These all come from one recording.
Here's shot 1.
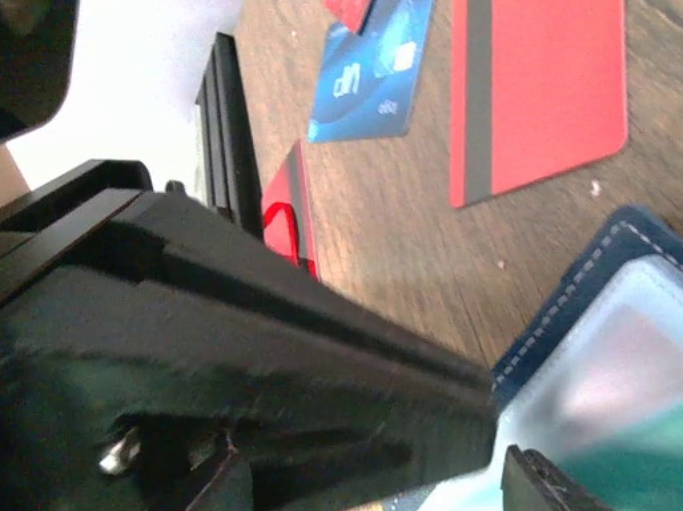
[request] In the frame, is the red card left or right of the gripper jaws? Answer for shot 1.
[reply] right
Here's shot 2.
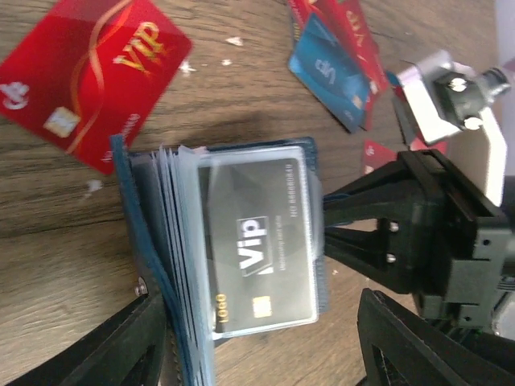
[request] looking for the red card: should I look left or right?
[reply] left
